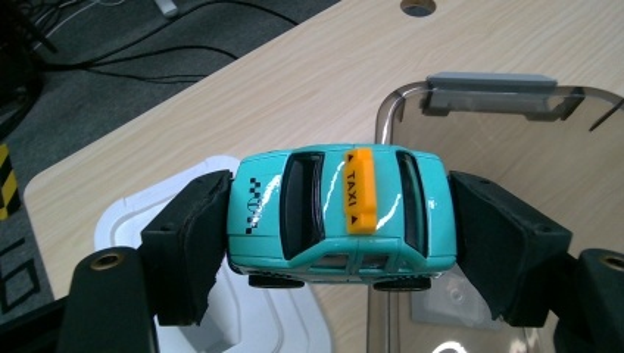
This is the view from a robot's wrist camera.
Find the teal toy taxi. Give the pixel, then the depth in cm. -> column 342, row 211, 8cm
Say the depth of point column 230, row 50. Tell me briefly. -> The scene depth at point column 230, row 50 is 139cm.
Find the depth of point column 610, row 184. Use a full sentence. -> The camera sees point column 610, row 184 at a depth of 24cm.
